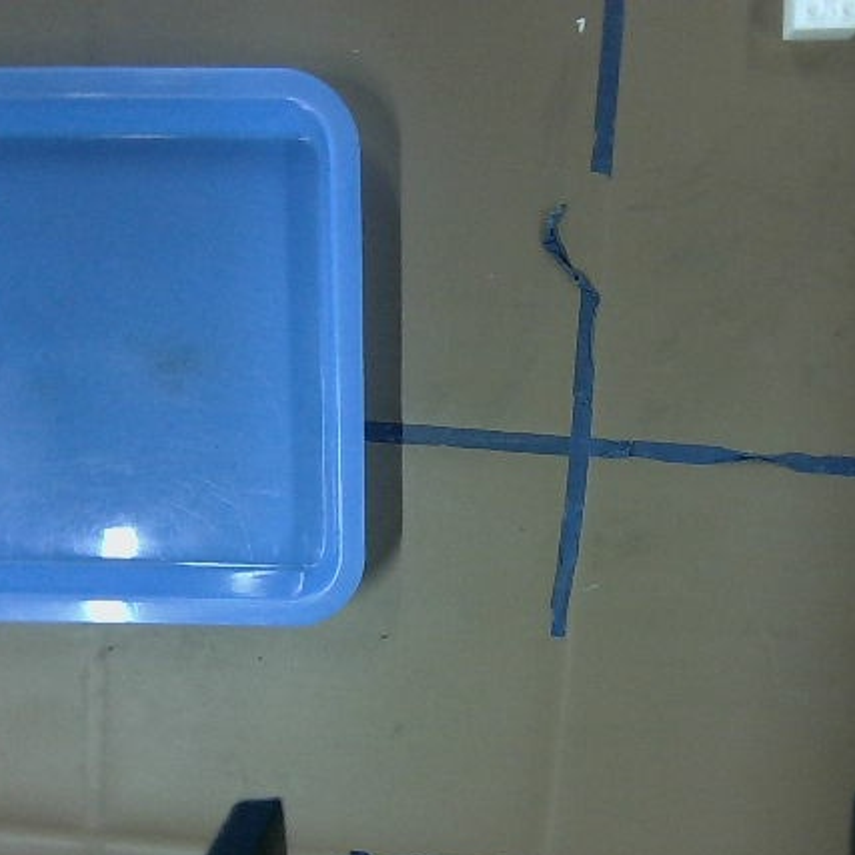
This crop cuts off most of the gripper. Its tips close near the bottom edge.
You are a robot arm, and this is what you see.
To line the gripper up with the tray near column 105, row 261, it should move 20.9 centimeters left and 14.0 centimeters up.
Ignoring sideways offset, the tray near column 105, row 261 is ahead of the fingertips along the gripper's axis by 32.0 centimeters.
